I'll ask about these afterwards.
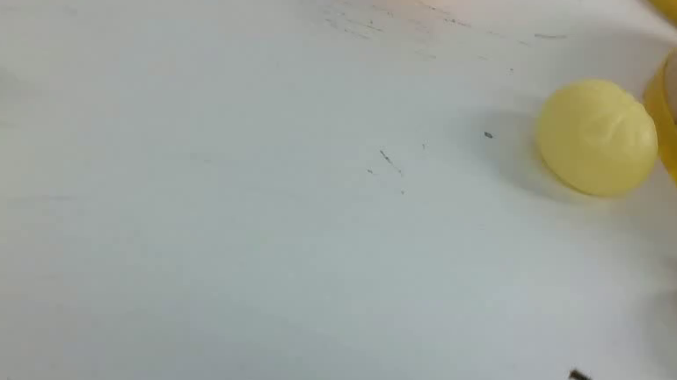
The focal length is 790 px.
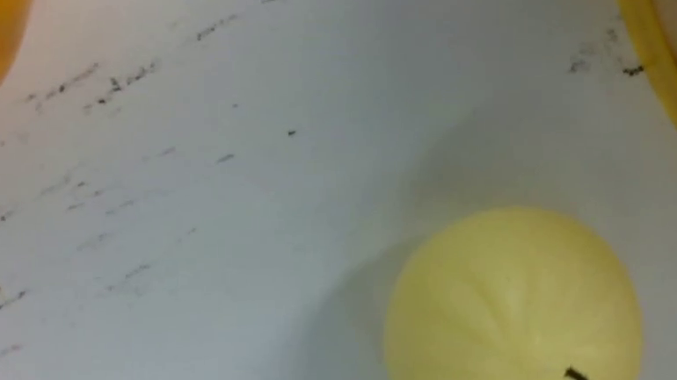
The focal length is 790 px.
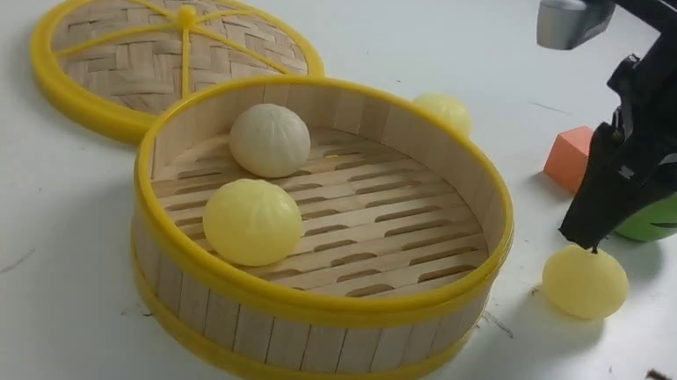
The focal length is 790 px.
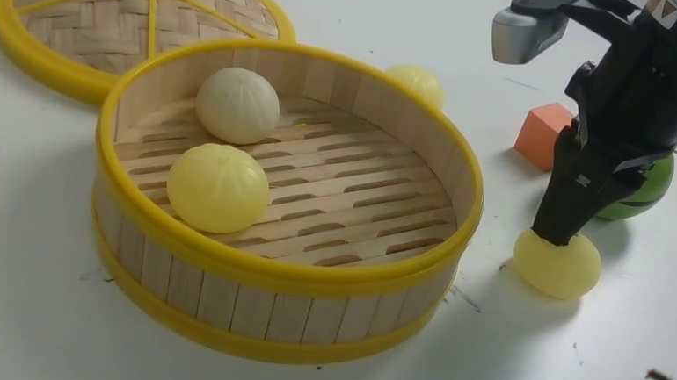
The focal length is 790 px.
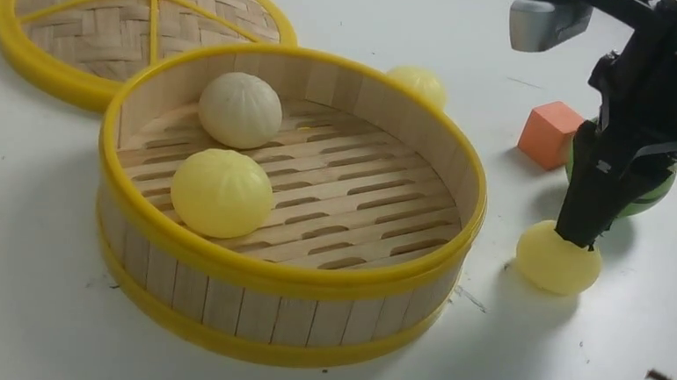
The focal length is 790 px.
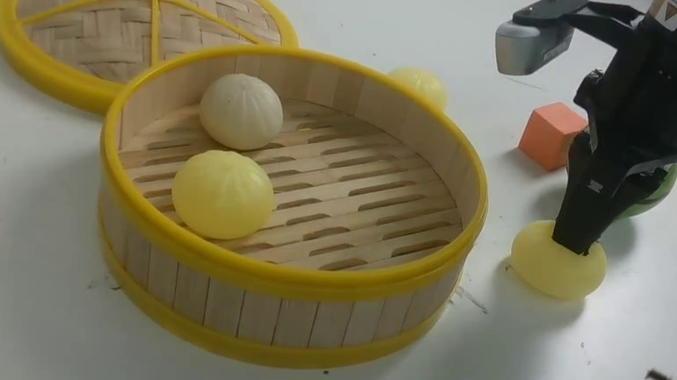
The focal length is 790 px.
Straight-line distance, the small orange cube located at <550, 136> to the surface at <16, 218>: 39 centimeters.
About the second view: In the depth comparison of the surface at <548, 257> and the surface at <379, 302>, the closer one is the surface at <548, 257>.
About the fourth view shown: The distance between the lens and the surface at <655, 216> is 63 centimeters.
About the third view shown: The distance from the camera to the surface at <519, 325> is 50 centimeters.
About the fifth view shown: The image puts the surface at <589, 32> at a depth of 90 centimeters.
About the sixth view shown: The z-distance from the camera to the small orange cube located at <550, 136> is 63 centimeters.
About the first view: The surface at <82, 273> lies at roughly 23 centimeters from the camera.
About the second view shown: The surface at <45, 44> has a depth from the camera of 18 centimeters.
